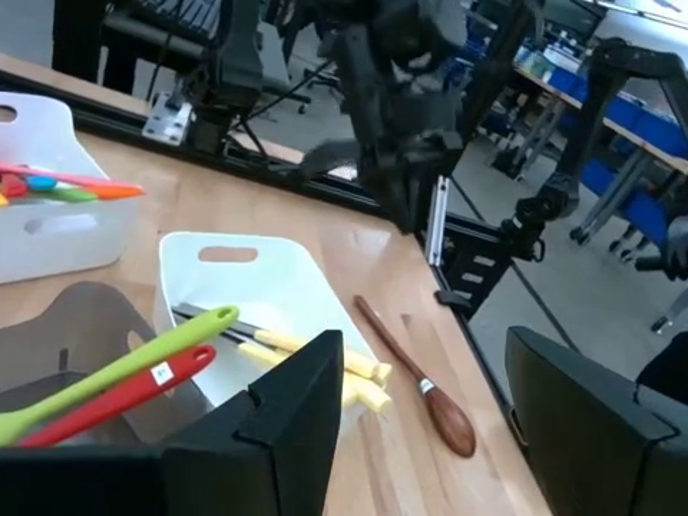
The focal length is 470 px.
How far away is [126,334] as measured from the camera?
0.328 meters

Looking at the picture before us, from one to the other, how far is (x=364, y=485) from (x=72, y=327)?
0.249m

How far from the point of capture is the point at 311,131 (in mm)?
3551

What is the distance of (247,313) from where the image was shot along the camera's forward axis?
480mm

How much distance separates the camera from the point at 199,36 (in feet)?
3.126

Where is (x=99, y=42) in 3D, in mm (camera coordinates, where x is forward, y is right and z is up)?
(925, -468, 415)

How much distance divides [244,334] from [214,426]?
1.136 feet

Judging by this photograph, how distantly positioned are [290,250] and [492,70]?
43.5 cm

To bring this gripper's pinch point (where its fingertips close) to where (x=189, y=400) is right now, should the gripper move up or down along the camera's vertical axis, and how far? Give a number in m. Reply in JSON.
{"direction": "down", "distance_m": 0.068}

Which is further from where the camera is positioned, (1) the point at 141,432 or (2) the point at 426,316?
(2) the point at 426,316

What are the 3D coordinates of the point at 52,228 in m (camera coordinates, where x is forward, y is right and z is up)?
(0.391, -0.236, 0.024)

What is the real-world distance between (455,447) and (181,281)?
30.2 centimetres

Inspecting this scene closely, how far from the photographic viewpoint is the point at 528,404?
3.52 inches

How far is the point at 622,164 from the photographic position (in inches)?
149.98

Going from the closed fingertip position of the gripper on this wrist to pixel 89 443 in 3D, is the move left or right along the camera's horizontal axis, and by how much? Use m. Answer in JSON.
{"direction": "left", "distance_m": 0.189}

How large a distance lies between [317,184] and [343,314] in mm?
396

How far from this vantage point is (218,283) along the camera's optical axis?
18.56 inches

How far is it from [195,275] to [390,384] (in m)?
0.222

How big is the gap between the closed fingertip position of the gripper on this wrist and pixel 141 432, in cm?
29.3

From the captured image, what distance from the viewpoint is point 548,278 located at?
3162 mm

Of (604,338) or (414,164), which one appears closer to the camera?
(414,164)

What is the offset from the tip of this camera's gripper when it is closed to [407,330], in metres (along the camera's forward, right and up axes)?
(0.457, 0.061, -0.069)

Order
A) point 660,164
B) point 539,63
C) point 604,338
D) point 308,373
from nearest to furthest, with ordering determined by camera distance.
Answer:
point 308,373
point 604,338
point 660,164
point 539,63

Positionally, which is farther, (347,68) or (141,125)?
(141,125)

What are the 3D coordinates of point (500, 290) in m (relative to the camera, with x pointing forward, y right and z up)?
(2.770, 0.960, -0.197)

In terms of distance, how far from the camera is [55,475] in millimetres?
37

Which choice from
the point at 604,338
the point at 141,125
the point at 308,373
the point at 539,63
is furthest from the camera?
the point at 539,63
